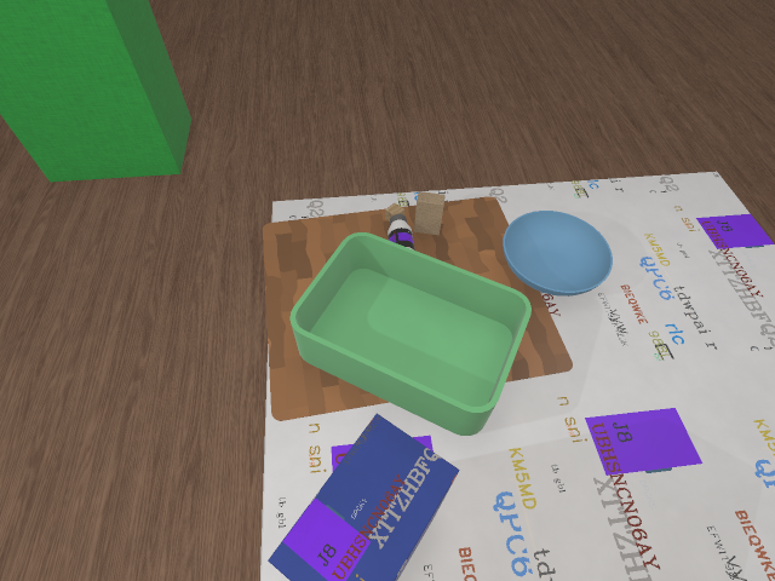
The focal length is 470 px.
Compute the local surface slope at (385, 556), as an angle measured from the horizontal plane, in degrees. 0 degrees
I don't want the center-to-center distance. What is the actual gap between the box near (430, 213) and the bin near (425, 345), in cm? 10.7 centimetres
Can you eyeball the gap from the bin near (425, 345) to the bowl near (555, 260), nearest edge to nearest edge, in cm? 5.6 centimetres
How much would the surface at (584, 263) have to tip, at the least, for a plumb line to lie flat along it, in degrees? 57 degrees
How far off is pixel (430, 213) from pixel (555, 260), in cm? 23.1 centimetres
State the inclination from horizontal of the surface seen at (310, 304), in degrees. 89 degrees
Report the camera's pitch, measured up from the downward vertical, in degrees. 36 degrees
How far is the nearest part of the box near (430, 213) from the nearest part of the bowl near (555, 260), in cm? 10.9 centimetres
